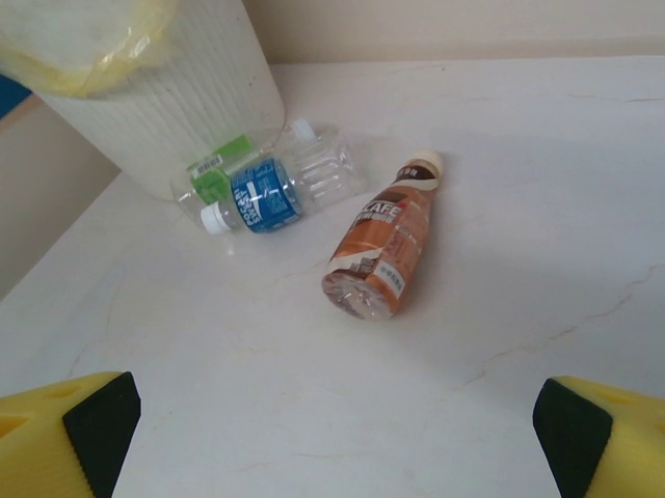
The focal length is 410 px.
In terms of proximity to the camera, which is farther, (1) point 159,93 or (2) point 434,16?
(2) point 434,16

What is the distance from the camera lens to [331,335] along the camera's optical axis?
324mm

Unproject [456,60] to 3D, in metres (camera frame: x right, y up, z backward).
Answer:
(0.149, 0.223, -0.480)

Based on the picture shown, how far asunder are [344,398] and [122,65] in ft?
1.062

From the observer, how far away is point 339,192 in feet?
1.317

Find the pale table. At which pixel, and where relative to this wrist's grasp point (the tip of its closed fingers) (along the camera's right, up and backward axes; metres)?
(521, 155), offset (0.171, 0.119, -0.272)

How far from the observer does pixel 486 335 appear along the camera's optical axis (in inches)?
11.16

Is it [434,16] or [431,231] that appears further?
[434,16]

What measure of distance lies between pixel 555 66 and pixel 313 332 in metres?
0.366

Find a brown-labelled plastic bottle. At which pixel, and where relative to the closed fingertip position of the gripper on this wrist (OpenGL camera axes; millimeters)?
(382, 255), offset (34, 29, -185)

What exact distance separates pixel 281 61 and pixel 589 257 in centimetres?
52.6

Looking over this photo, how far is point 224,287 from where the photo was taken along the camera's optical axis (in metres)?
0.392

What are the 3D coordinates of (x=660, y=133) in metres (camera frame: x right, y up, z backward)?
(0.271, 0.095, -0.332)

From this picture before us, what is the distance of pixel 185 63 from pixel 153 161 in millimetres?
118

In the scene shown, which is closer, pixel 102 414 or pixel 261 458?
pixel 102 414

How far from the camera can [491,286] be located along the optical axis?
30.3 centimetres

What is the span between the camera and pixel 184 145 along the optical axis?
1.401 ft

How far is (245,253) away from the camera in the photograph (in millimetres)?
410

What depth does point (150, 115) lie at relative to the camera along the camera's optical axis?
0.389m
